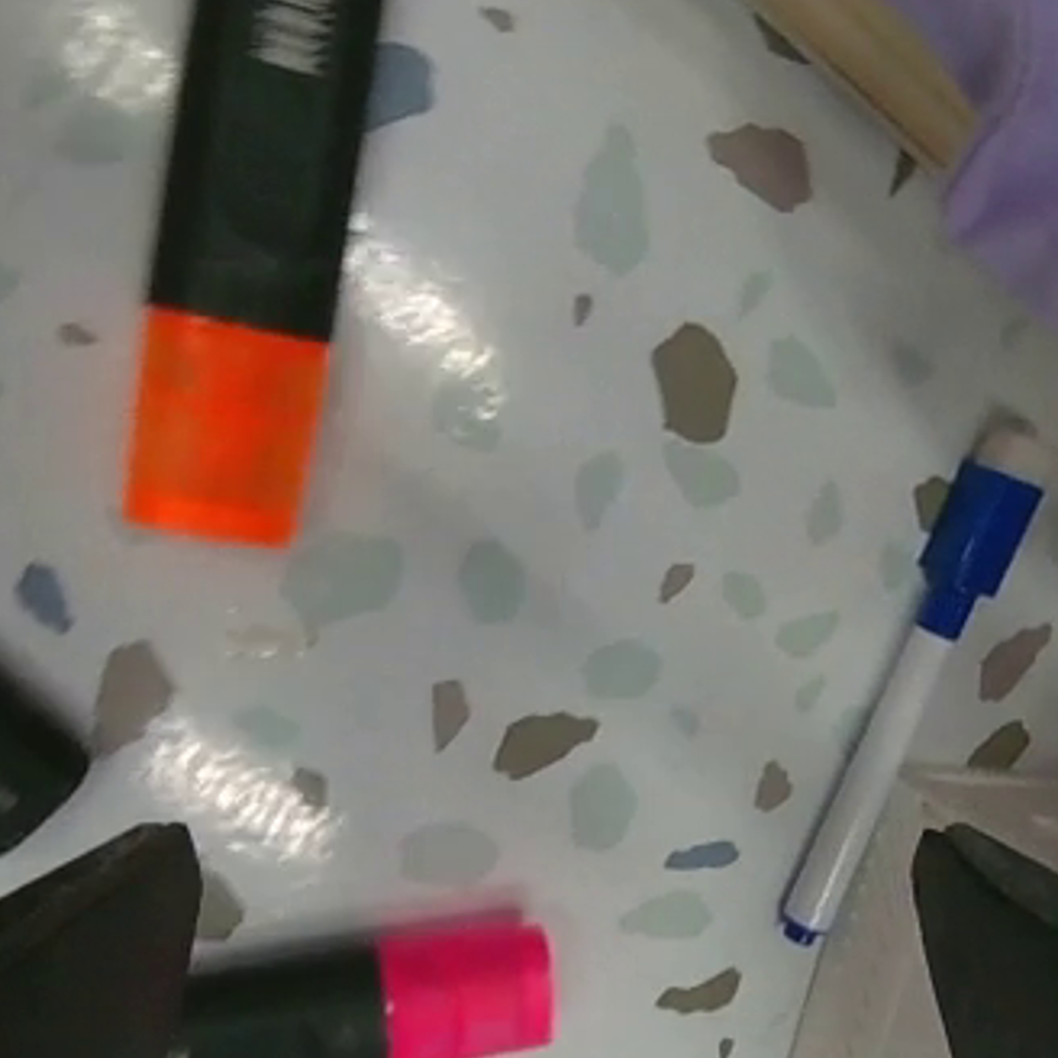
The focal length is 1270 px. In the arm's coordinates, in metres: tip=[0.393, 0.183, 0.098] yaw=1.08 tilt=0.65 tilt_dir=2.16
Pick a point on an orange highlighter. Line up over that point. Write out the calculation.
Orange highlighter: at (282, 49)
Spot straight below the gripper: (394, 661)
Gap right in the image ≈ -0.017 m
Gap up in the image ≈ 0.094 m
Image right, in the arm's axes = (cos(yaw), sin(yaw)) = (cos(1.08), sin(1.08)) = (0.471, 0.882)
Image up, in the arm's axes = (-sin(yaw), cos(yaw)) = (-0.882, 0.471)
Move = gap right × image right + gap up × image up = -0.017 × (0.471, 0.882) + 0.094 × (-0.882, 0.471) = (-0.091, 0.029) m
New position = tip + move = (0.393, 0.183) + (-0.091, 0.029) = (0.302, 0.212) m
Distance to move = √((-0.091)² + 0.029²) = 0.096 m
Already lined up (within 0.02 m)? 0.096 ≥ 0.02, so no
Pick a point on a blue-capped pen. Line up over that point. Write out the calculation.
Blue-capped pen: at (998, 485)
Spot straight below the gripper: (394, 661)
Gap right in the image ≈ 0.115 m
Gap up in the image ≈ 0.027 m
Image right, in the arm's axes = (cos(yaw), sin(yaw)) = (cos(1.08), sin(1.08)) = (0.471, 0.882)
Image up, in the arm's axes = (-sin(yaw), cos(yaw)) = (-0.882, 0.471)
Move = gap right × image right + gap up × image up = 0.115 × (0.471, 0.882) + 0.027 × (-0.882, 0.471) = (0.030, 0.114) m
New position = tip + move = (0.393, 0.183) + (0.030, 0.114) = (0.423, 0.297) m
Distance to move = √(0.030² + 0.114²) = 0.118 m
Already lined up (within 0.02 m)? 0.118 ≥ 0.02, so no
